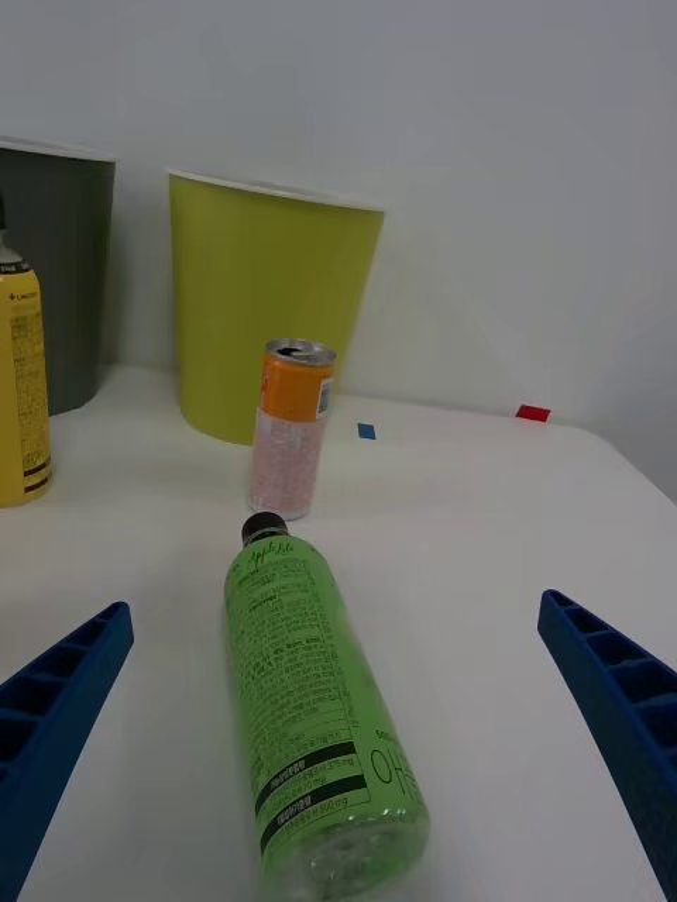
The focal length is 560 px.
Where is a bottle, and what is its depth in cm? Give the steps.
Location: (315, 691)
Edge pixels: (237, 718), (381, 696)
Apparent size = √((381 − 237)² + (718 − 696)²) = 146 px
True size ≈ 6.5 cm
Distance from the camera = focal length × true size ÷ apparent size = 560 × 6.5 ÷ 146 = 24.9 cm
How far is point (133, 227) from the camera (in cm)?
59.8
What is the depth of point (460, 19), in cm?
52.4
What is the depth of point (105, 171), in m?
0.462
